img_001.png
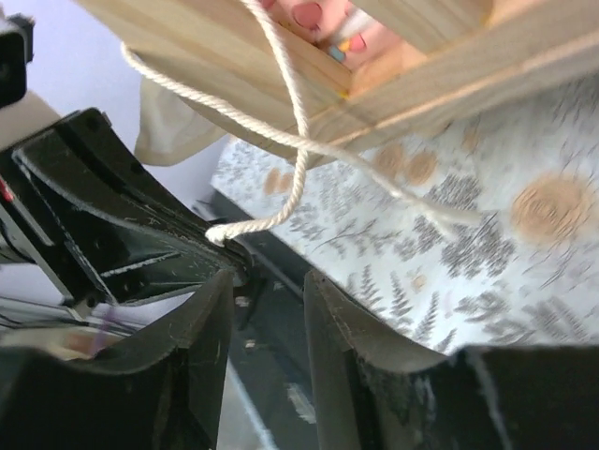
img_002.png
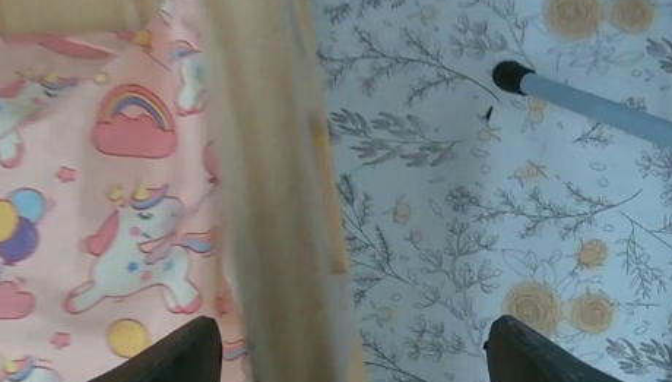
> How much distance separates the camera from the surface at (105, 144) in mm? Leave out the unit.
240
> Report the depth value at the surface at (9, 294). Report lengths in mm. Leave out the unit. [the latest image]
219
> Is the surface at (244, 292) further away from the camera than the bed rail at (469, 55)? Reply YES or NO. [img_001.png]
YES
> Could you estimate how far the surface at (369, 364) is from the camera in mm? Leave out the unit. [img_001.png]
64
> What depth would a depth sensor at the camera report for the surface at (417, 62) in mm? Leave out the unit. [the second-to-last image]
164
